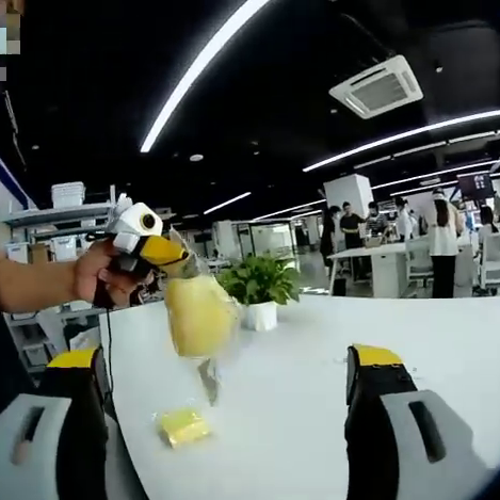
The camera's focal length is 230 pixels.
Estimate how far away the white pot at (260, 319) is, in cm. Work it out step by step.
Physical size ≈ 13.7 cm
Edge pixels: (244, 316), (276, 316)
Apparent size = 276 - 244 = 32 px
Distance = focal length * physical size / apparent size = 230 * 13.7 / 32 = 98.5 cm
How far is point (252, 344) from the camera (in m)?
0.785
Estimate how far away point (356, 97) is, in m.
1.590
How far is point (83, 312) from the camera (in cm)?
190.8
